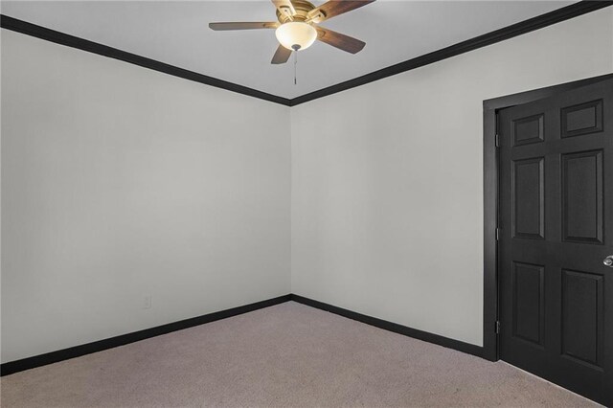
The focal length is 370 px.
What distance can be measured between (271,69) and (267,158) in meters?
1.14

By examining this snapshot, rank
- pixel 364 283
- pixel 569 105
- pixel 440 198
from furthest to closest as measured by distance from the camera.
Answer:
pixel 364 283 > pixel 440 198 > pixel 569 105

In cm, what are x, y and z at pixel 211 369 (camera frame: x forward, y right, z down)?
(280, -72, 125)

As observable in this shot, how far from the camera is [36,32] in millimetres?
2814

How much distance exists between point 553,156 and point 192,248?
323cm

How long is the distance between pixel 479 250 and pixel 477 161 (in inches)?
28.7

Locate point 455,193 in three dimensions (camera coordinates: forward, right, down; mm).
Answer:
(3170, 1278, -86)

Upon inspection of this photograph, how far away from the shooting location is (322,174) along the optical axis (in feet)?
14.4

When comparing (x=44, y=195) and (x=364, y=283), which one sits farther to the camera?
(x=364, y=283)

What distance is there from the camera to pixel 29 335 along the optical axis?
2789 mm

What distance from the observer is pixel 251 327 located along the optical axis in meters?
3.75

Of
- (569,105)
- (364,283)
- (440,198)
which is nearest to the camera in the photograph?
(569,105)

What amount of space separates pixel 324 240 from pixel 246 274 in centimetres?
98

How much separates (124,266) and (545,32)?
12.6ft

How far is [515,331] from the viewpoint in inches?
111

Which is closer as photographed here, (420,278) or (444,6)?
(444,6)

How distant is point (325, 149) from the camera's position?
434 cm

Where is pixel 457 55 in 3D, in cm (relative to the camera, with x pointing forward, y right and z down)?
(315, 129, -127)

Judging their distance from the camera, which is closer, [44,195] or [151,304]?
[44,195]

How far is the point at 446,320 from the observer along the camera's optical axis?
3.23 metres

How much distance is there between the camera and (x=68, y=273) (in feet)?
9.77

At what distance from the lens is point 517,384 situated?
2564 millimetres

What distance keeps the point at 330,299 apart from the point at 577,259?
8.13 ft
